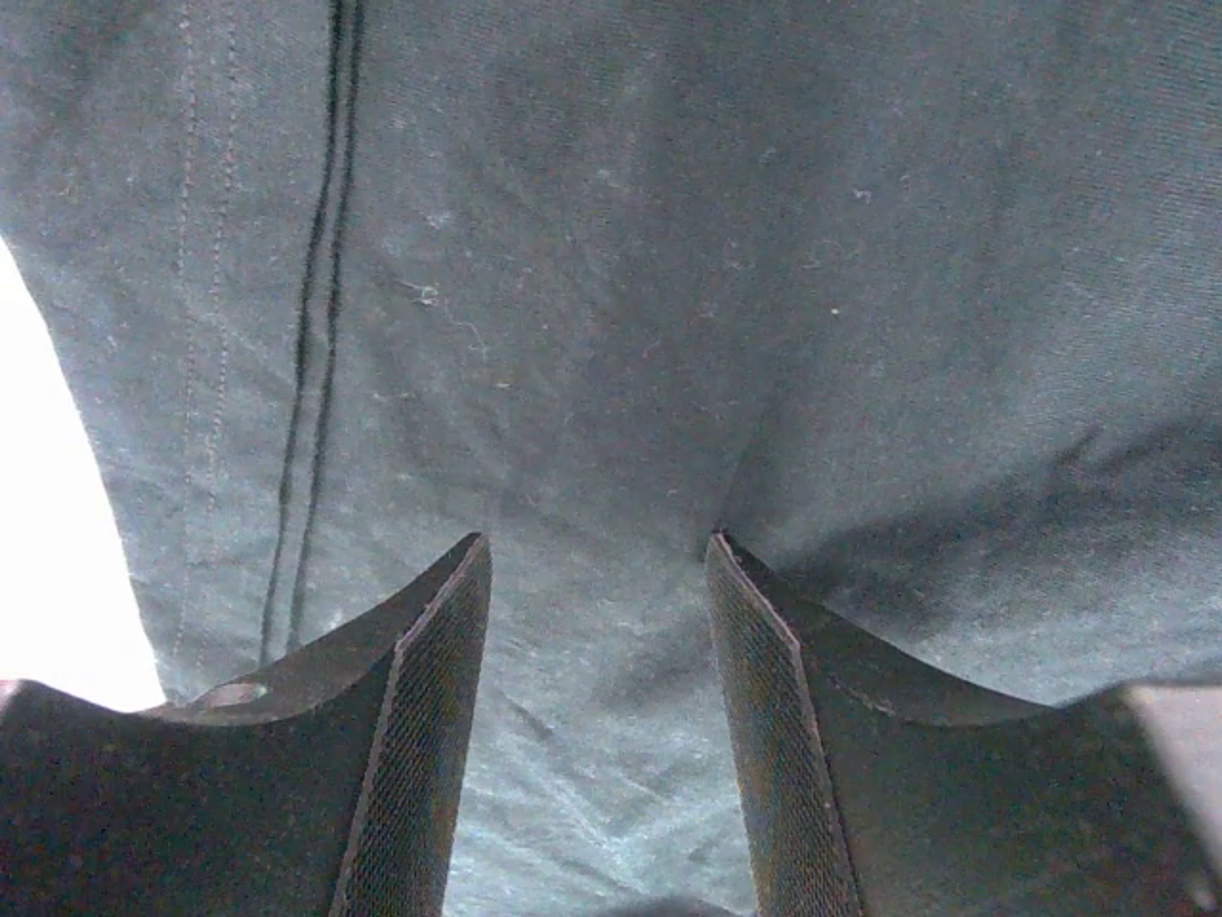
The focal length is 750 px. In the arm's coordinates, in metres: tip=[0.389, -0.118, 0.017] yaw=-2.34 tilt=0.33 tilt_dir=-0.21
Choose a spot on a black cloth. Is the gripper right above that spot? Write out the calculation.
Black cloth: pixel (596, 281)
Going straight down, the gripper lands at: (597, 548)
Error right in the picture ≈ 0.000 m
Error up in the picture ≈ 0.056 m
Picture right, in the arm's axes = (cos(yaw), sin(yaw)) = (cos(-2.34), sin(-2.34)) = (-0.696, -0.718)
Picture up, in the arm's axes = (-sin(yaw), cos(yaw)) = (0.718, -0.696)
Move = error right · picture right + error up · picture up = 0.000 · (-0.696, -0.718) + 0.056 · (0.718, -0.696) = (0.040, -0.039) m
Target = tip + move = (0.389, -0.118) + (0.040, -0.039) = (0.429, -0.157) m
Length of the move = √(0.040² + (-0.039)²) = 0.056 m
Lined up (within 0.02 m)? 0.056 ≥ 0.02, so no
